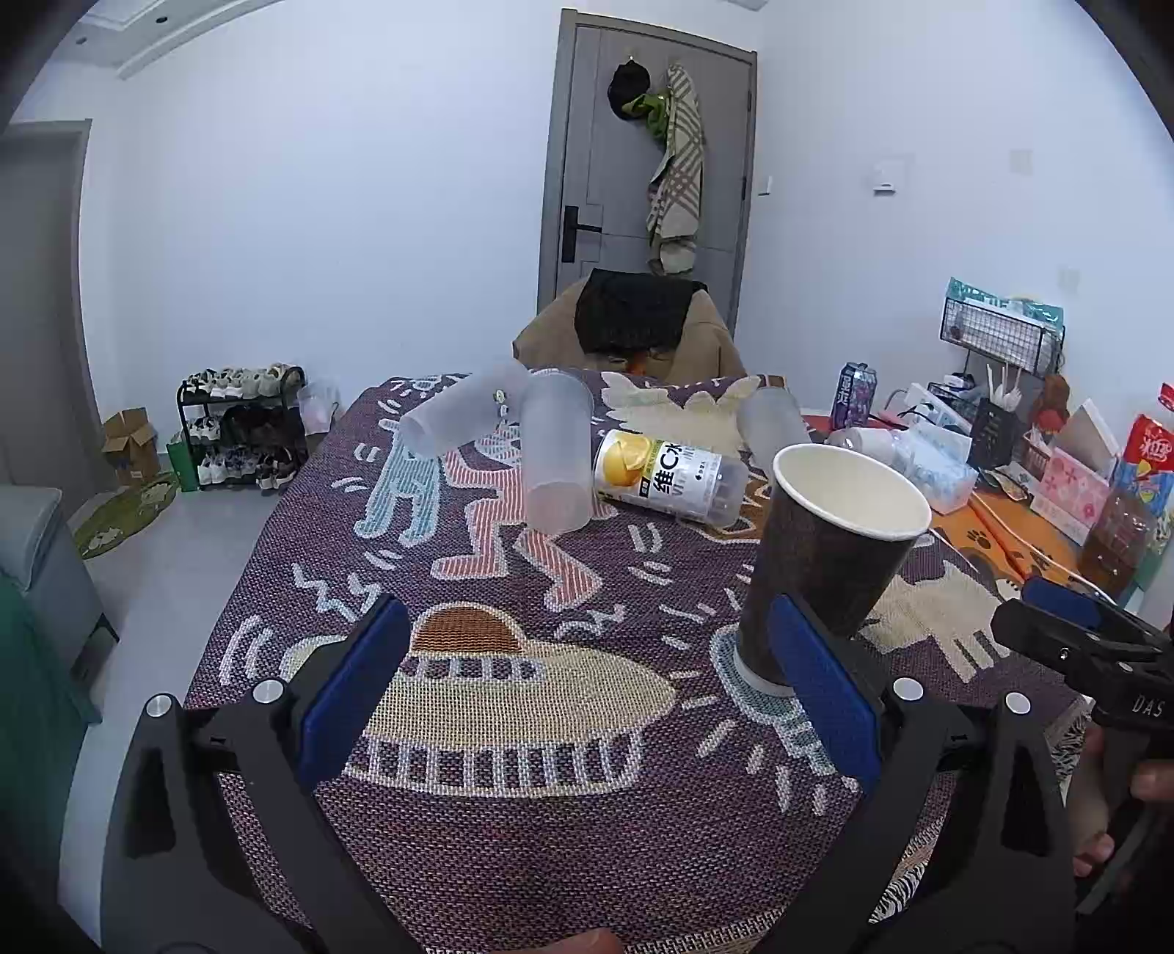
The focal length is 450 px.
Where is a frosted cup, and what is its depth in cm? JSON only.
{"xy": [556, 409], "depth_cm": 44.6}
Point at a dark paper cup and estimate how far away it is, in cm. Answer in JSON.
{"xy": [841, 534], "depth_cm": 16.6}
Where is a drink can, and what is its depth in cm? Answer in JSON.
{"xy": [858, 379], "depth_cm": 60.6}
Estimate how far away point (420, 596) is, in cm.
29.1
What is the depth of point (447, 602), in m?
0.289
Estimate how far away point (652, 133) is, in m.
1.455
